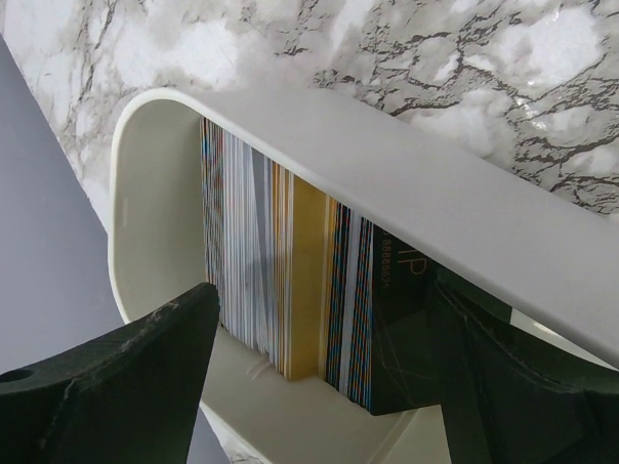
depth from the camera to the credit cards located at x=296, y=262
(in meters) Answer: The depth is 0.149 meters.
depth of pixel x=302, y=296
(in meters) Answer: The depth is 0.155 meters.
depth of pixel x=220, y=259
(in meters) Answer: The depth is 0.171 meters.
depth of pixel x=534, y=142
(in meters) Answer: The depth is 0.141 meters.
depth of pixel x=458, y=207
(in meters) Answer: The depth is 0.113 meters.
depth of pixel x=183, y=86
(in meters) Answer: The depth is 0.232 meters.
